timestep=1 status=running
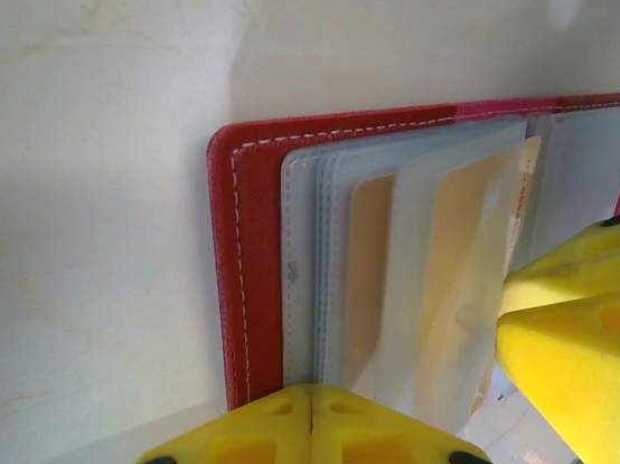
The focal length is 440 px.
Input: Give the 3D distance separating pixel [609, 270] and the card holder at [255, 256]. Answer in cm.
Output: 9 cm
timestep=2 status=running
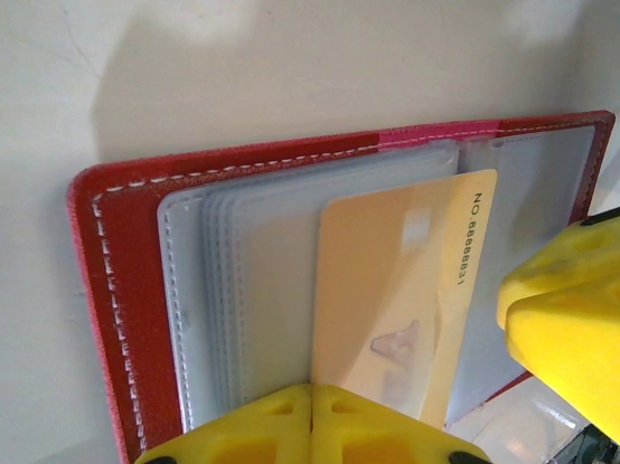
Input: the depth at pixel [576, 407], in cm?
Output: 10 cm
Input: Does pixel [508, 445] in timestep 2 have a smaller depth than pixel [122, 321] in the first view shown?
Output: no
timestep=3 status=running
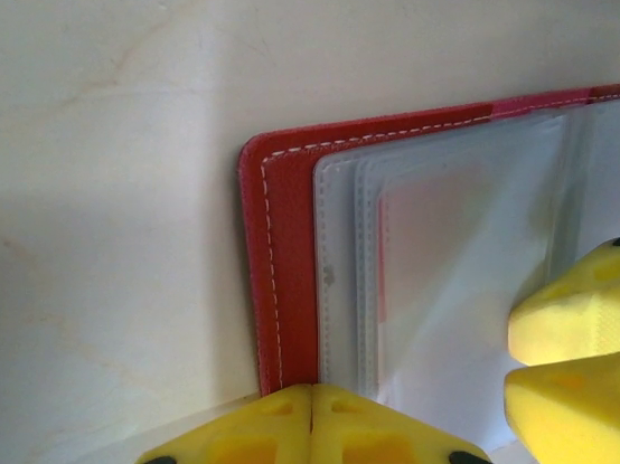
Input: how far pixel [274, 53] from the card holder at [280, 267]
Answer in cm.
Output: 4 cm
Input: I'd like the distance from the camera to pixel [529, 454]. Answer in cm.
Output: 17 cm
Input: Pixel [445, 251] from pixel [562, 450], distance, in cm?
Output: 4 cm
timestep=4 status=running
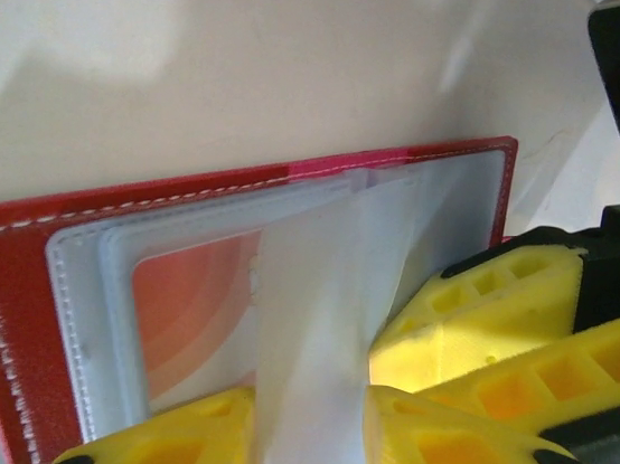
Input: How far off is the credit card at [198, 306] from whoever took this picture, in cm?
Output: 8 cm
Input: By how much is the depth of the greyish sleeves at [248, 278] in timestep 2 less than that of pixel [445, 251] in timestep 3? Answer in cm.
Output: 3 cm
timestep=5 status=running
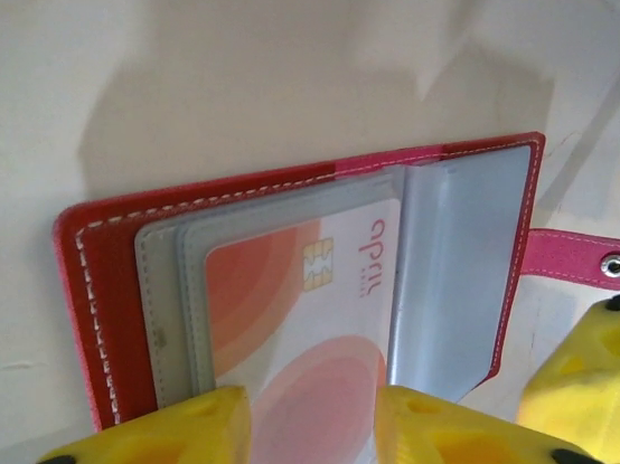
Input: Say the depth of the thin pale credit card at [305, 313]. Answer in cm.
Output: 10 cm
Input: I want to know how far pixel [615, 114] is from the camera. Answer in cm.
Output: 21 cm
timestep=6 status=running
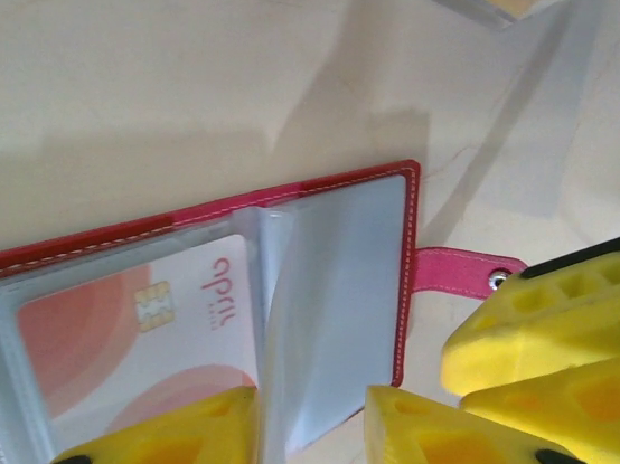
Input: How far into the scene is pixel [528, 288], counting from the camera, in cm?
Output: 12 cm
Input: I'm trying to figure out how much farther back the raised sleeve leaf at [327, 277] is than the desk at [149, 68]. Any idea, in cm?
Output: 5 cm
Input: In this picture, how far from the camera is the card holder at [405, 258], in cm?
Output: 17 cm
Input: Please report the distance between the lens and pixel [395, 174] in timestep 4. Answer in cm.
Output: 12 cm
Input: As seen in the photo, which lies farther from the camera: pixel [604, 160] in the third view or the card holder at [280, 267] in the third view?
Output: pixel [604, 160] in the third view
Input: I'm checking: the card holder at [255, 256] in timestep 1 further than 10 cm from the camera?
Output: no
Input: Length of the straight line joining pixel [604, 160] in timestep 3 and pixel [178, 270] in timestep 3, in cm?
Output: 13 cm
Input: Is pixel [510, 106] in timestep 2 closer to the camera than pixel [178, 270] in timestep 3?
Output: no
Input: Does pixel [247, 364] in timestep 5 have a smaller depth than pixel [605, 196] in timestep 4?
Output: yes
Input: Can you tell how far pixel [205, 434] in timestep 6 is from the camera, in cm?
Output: 7 cm
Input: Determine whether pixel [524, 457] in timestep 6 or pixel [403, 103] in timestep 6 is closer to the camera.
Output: pixel [524, 457] in timestep 6
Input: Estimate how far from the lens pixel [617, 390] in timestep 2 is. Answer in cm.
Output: 9 cm
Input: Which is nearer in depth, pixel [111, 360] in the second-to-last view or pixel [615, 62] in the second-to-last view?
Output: pixel [111, 360] in the second-to-last view
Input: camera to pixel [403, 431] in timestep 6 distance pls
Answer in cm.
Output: 7 cm
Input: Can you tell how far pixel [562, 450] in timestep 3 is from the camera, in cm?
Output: 8 cm
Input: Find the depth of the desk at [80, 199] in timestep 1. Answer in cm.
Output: 6 cm
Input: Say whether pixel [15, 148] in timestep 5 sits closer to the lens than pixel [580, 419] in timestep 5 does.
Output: yes
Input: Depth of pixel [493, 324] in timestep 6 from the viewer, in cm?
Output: 12 cm
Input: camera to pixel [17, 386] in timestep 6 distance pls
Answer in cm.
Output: 9 cm
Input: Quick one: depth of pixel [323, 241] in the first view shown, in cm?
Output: 8 cm
